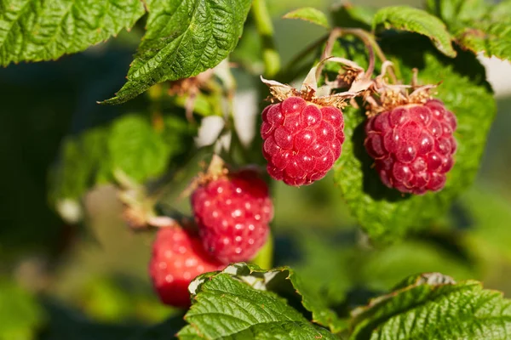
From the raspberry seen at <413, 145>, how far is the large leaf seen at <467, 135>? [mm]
Somewhere around 25 mm.

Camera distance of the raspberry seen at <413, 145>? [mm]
The camera is 188 mm from the raspberry seen at <413, 145>.

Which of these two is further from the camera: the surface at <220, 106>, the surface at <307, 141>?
The surface at <220, 106> is farther.

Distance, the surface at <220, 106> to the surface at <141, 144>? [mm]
It comes to 31 mm.

